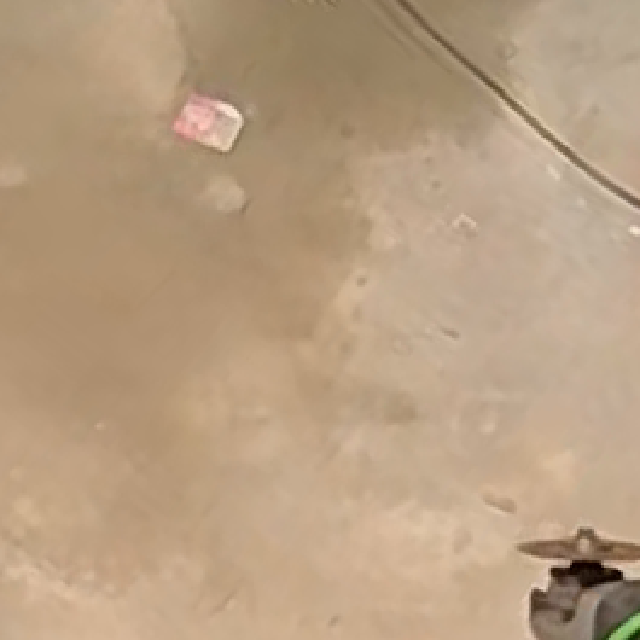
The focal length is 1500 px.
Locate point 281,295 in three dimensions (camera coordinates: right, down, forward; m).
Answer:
(-0.044, -0.027, 1.696)

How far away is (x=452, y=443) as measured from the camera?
1642mm

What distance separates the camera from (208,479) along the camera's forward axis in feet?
5.22

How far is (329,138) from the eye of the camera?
176.7cm

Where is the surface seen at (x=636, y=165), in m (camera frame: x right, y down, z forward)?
(0.360, -0.177, 1.748)

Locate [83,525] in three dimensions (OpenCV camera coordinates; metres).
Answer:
(-0.247, 0.215, 1.553)

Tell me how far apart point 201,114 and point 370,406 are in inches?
15.81

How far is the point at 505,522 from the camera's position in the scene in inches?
62.62

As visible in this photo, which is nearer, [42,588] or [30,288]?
[42,588]

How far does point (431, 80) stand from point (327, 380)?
40.5 centimetres

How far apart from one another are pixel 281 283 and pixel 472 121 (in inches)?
12.06

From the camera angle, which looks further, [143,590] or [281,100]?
[281,100]

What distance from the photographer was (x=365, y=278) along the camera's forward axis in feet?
5.58

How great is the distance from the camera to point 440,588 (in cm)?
156.6

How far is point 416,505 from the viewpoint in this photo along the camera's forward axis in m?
1.59

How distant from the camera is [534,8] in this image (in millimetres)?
1830

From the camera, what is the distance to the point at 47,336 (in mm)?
1653

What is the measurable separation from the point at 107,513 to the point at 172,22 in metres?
0.60

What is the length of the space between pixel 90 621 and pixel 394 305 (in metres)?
0.49

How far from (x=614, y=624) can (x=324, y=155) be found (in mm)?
1004

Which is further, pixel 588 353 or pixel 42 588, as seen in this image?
pixel 588 353
